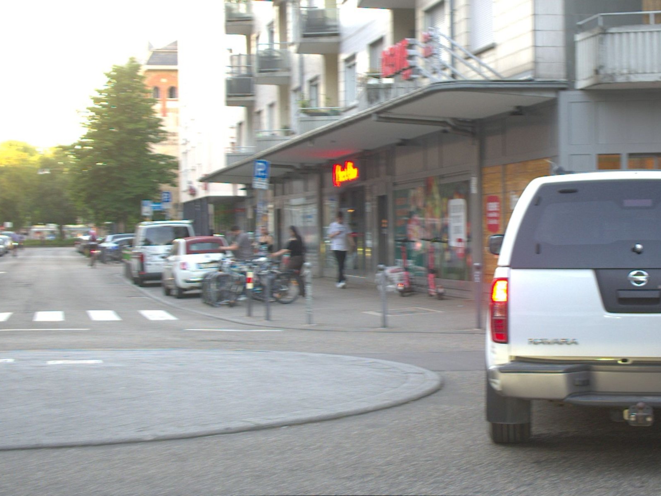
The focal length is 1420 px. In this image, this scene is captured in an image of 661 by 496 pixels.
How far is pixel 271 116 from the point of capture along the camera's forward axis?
52263 millimetres

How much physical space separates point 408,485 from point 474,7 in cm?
1891

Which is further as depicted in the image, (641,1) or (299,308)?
(299,308)

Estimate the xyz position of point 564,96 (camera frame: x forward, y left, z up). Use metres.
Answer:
(22.39, -3.70, 2.39)

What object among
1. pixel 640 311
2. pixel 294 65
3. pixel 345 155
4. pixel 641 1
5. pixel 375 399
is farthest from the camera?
pixel 294 65

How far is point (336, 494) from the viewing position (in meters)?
7.84

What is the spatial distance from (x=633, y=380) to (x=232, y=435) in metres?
2.96

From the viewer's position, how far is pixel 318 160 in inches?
1638

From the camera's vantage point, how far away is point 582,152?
2226 cm

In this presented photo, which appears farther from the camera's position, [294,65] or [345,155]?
[294,65]

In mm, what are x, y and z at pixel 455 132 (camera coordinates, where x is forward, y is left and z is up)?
(27958, -2478, 2270)

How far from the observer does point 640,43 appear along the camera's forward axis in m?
21.3

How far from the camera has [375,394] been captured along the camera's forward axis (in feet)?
37.8

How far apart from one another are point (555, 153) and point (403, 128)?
6616 mm

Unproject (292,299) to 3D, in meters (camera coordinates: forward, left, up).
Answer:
(29.27, 0.79, -1.06)

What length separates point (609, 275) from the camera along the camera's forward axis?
8078 mm

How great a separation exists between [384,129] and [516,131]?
5354mm

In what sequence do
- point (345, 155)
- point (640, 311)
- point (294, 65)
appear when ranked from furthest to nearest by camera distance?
point (294, 65) → point (345, 155) → point (640, 311)

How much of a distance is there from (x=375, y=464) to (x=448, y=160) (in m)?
21.4

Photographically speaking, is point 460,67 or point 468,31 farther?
point 468,31

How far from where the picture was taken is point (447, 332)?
2019 cm

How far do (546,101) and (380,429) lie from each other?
546 inches

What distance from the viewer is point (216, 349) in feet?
54.0
